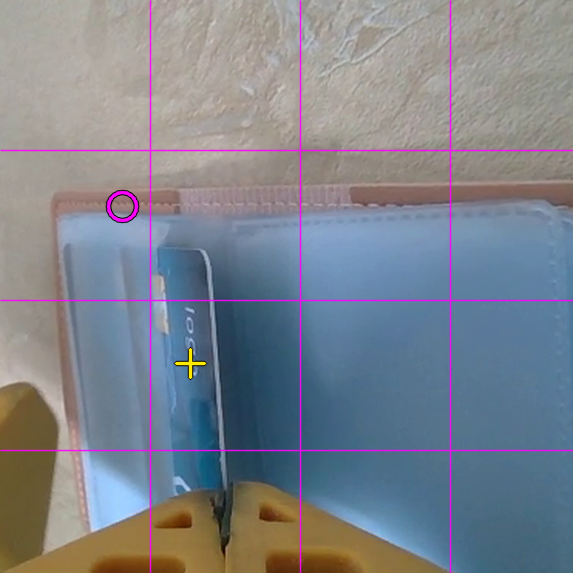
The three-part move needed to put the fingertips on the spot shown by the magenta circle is 27 mm left, 24 mm up and 76 mm forward.
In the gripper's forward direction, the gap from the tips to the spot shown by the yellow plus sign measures 29 mm.
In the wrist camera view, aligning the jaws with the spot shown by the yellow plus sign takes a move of 8 mm left and 9 mm up.
